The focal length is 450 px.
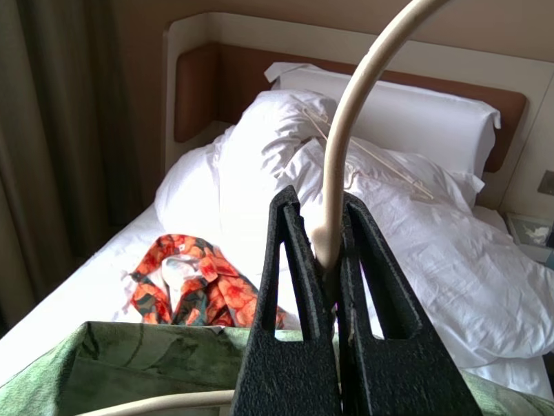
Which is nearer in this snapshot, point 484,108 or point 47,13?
point 484,108

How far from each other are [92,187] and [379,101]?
4.257 ft

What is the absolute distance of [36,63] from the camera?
5.718ft

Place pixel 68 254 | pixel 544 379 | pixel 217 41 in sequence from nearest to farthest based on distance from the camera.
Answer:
pixel 544 379, pixel 217 41, pixel 68 254

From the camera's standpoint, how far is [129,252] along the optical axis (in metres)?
1.243

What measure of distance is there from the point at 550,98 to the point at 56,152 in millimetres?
1888

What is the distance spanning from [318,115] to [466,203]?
0.543 m

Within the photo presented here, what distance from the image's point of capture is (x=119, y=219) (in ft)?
7.214

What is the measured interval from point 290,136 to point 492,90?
2.754ft

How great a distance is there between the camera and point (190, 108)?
1.561 meters

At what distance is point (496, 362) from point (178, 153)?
1.165 metres

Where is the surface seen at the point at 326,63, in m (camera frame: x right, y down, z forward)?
(0.169, -0.489, 1.515)

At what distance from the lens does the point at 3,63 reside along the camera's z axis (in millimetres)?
1595

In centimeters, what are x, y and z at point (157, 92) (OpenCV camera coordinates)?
(-52.0, -50.0, 194.9)

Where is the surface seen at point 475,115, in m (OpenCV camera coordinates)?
(0.604, -0.282, 1.345)

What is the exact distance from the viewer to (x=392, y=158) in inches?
49.37

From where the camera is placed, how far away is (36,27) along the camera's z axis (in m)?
1.696

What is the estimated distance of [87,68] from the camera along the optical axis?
1.862 metres

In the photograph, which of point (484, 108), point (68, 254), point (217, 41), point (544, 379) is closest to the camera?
point (544, 379)

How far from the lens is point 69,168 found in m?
1.871

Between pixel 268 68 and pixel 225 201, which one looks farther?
pixel 268 68

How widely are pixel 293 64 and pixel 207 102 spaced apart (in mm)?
364

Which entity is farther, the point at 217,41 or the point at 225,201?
the point at 217,41
